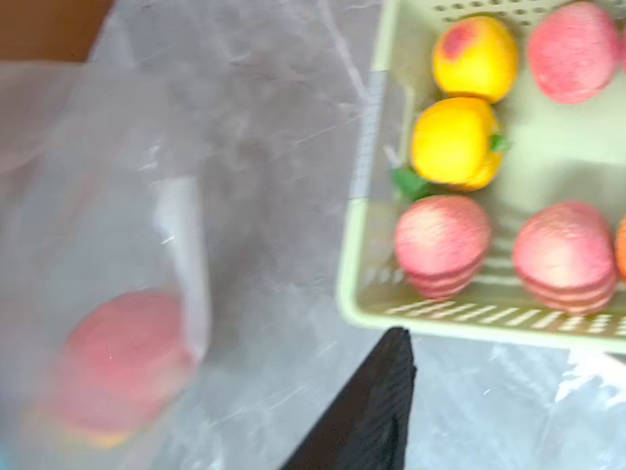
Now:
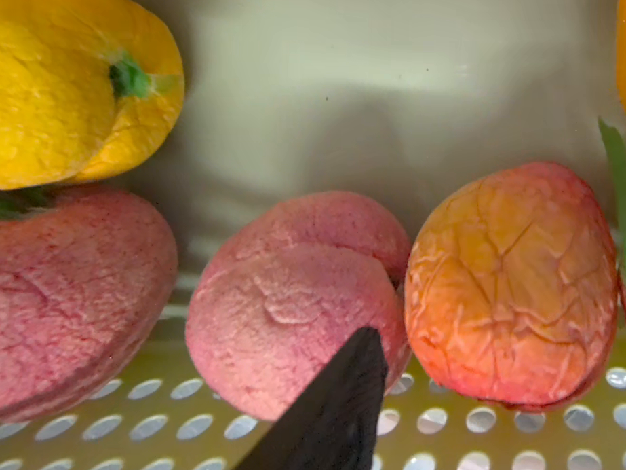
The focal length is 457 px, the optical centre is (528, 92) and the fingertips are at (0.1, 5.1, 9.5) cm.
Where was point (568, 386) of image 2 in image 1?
out of view
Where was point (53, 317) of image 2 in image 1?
[465, 233]
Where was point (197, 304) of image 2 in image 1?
[523, 235]
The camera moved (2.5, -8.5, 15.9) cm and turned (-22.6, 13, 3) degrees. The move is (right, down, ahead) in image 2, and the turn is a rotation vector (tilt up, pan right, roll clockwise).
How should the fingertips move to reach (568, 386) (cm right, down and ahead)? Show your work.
Same point in image 1: out of view, so can't triangulate
Depth ≈ 12.0 cm
Right of the camera ≈ 1.0 cm
Down from the camera ≈ 7.2 cm
Offset = (right, down, depth) - fingertips = (1.0, 7.2, 12.0) - (0.1, 5.1, 9.5) = (0.9, 2.1, 2.5) cm
Would the fingertips close on that exact spot? no
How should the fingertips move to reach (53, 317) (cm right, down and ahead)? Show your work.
Same point in image 1: (465, 233)
Lens distortion: small
With the camera's turn undone = (465, 233) rotated by (22.6, -13, -3) degrees = (361, 56)
Shift in x = 361 - 53 = 308 px
Pixels from centre = 361 - 528 = -167 px
Depth = (focal length · move right - pixels from centre · move ahead) / shift = (457 · 2.5 - (-167) · 15.9) / 308 = (1142.5 - (-2655.3)) / 308 = 3797.8 / 308 = 12.3 cm
Right of the camera ≈ -12.8 cm
Down from the camera ≈ 5.7 cm
Offset = (right, down, depth) - fingertips = (-12.8, 5.7, 12.3) - (0.1, 5.1, 9.5) = (-12.9, 0.6, 2.8) cm
Would the fingertips close on that exact spot? no
